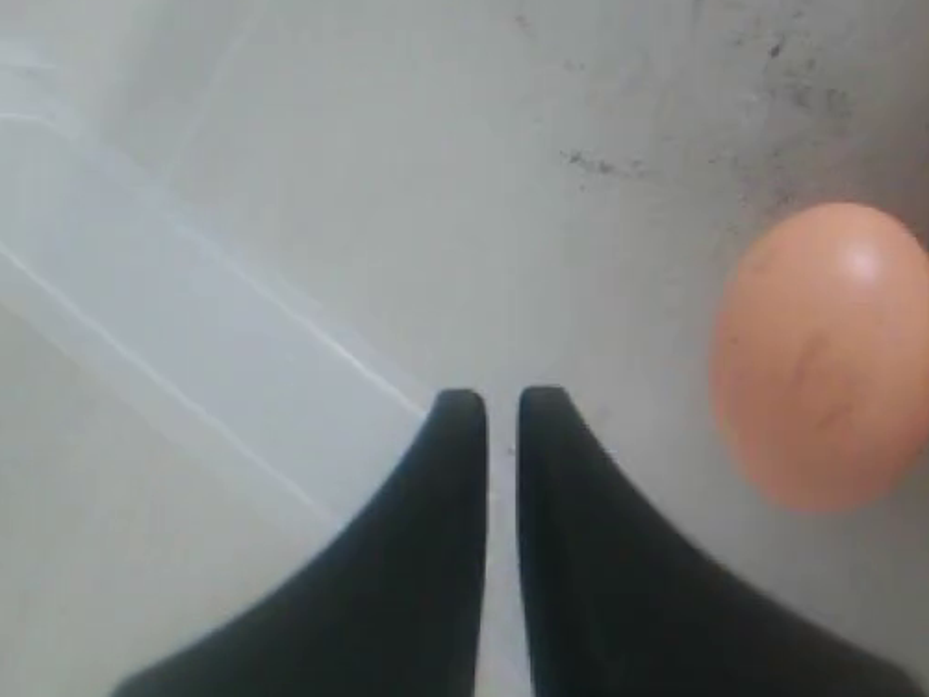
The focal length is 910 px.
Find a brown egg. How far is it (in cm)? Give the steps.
Position in the image: (831, 349)
Edges: (831, 204), (831, 510)
Apparent span = 510 - 204 = 306 px
Physical span ~ 5.4 cm
Distance from the camera = focal length * physical span / apparent span = 910 * 5.4 / 306 = 16.1 cm
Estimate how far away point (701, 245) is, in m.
0.200
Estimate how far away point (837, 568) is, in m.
0.200
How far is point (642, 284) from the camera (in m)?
0.206
